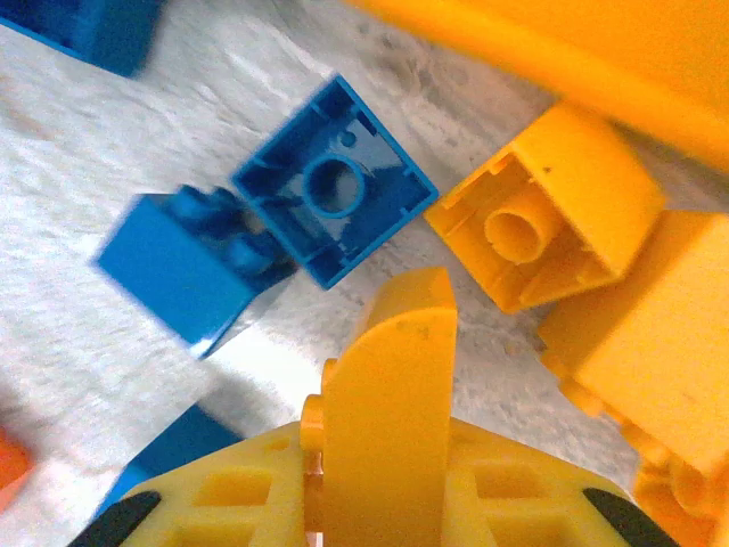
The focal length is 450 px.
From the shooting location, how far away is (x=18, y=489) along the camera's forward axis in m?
0.141

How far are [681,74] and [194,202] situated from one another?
0.289 feet

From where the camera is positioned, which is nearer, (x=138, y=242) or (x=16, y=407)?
(x=138, y=242)

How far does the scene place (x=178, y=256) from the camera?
0.090 metres

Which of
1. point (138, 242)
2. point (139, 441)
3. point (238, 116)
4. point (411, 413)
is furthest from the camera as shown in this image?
point (139, 441)

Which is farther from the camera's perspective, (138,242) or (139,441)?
(139,441)

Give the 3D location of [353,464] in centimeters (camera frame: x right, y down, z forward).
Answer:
(-0.2, 2.8, 6.6)

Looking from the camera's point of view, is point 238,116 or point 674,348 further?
point 238,116

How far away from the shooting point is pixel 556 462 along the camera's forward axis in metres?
0.071

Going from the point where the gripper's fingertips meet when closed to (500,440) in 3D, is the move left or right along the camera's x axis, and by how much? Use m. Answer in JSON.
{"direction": "right", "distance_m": 0.023}

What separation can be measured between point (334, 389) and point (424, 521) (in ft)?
0.083

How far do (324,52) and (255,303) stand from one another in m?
0.064

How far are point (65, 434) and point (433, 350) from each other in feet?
0.443

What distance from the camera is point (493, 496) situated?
72 mm

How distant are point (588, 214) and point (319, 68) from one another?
7.2 centimetres

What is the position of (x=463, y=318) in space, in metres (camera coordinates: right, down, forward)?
(0.025, 0.012, 0.115)

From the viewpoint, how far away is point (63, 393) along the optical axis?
0.136 m

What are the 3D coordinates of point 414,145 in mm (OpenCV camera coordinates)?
(12, -32, 110)

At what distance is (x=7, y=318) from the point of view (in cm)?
13.4

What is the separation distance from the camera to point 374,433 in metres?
0.065

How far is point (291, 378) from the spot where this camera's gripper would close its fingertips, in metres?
0.039

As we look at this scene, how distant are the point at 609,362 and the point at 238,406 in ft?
0.318

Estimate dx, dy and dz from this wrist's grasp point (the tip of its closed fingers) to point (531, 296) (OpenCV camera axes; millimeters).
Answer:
(35, -30, 5)

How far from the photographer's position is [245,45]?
0.111 m

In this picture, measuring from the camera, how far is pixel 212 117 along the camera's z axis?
11.5cm

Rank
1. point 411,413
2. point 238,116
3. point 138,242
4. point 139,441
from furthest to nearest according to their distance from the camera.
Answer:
point 139,441 → point 238,116 → point 138,242 → point 411,413

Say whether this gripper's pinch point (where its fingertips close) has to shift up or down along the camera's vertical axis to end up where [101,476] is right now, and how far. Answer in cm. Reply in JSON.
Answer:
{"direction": "down", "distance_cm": 2.9}
